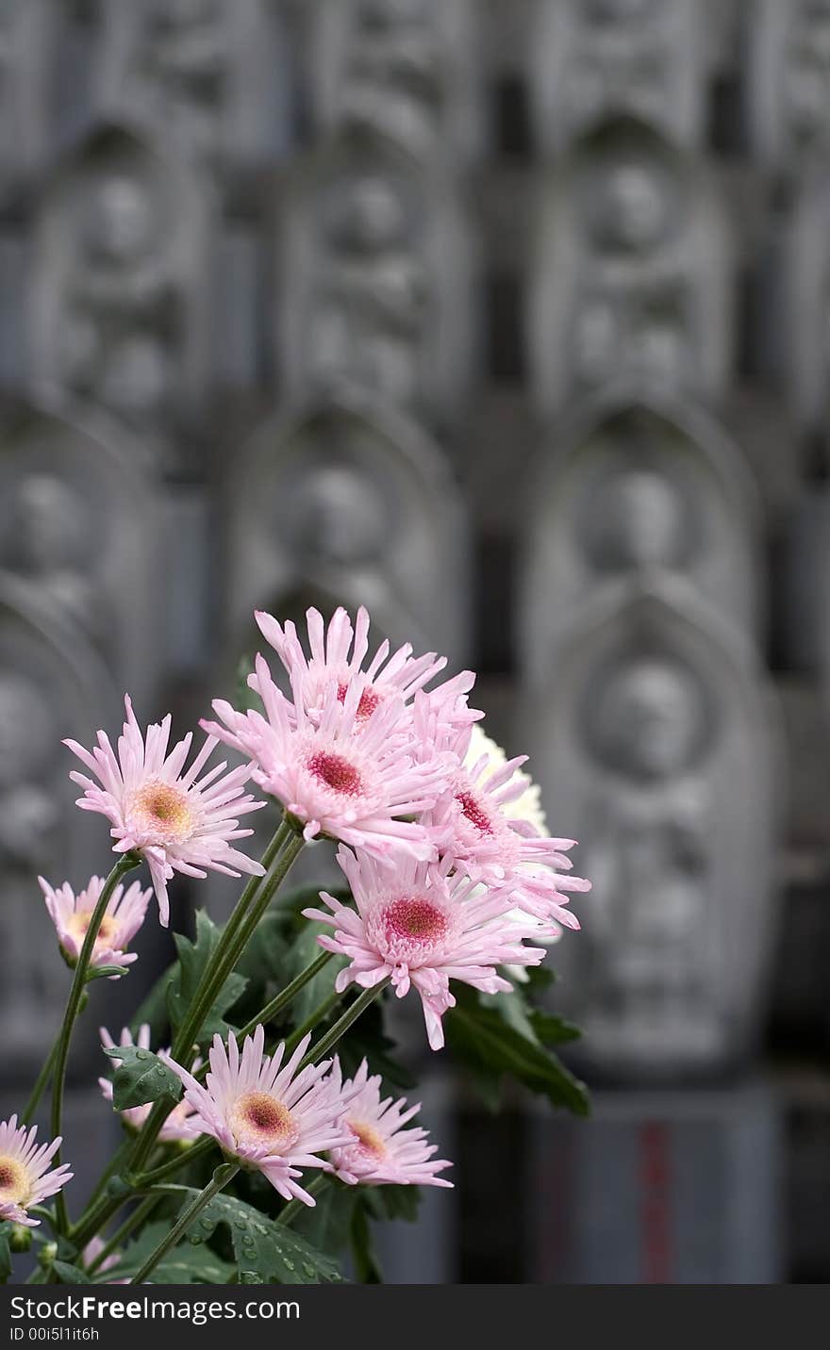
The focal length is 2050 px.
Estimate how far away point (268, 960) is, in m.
0.656
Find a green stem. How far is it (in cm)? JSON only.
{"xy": [74, 1009], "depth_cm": 55.0}
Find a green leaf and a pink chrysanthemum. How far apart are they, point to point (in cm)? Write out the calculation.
Green leaf: pixel (262, 1243), depth ≈ 53.6 cm
Pink chrysanthemum: pixel (422, 931), depth ≈ 51.4 cm
Gap in the image plane ≈ 9.4 cm
Depth gap = 53.6 - 51.4 = 2.2 cm
Total distance = √(gap in the image plane² + depth gap²) = √(9.4² + 2.2²) = 9.7 cm
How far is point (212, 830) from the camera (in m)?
0.540
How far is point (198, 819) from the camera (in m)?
0.538
